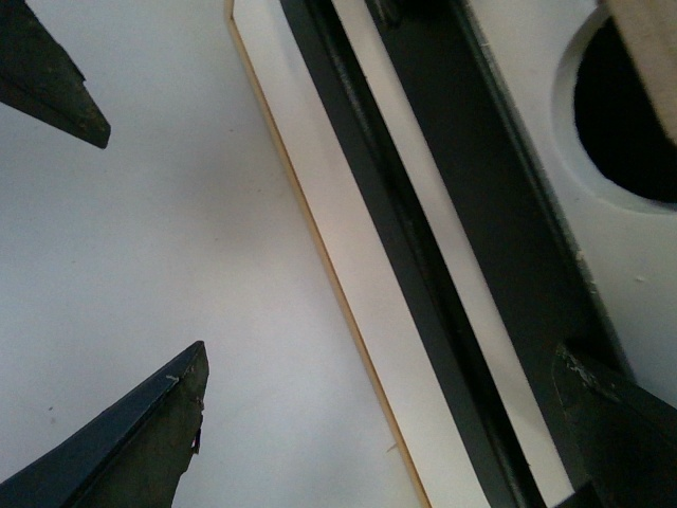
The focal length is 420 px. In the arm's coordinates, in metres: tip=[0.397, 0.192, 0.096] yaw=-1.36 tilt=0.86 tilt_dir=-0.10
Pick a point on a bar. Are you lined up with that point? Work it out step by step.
Bar: pixel (402, 243)
Where the gripper would land if lowered vertically: (257, 368)
Error right in the picture ~ 0.001 m
Error up in the picture ~ 0.023 m
Picture right, in the arm's axes = (cos(yaw), sin(yaw)) = (cos(-1.36), sin(-1.36)) = (0.209, -0.978)
Picture up, in the arm's axes = (-sin(yaw), cos(yaw)) = (0.978, 0.209)
Move = error right * picture right + error up * picture up = 0.001 * (0.209, -0.978) + 0.023 * (0.978, 0.209) = (0.023, 0.004) m
Target = tip + move = (0.397, 0.192) + (0.023, 0.004) = (0.420, 0.196) m
Length of the move = sqrt(0.023**2 + 0.004**2) = 0.023 m
Lined up (within 0.02 m)? 0.023 >= 0.02, so no
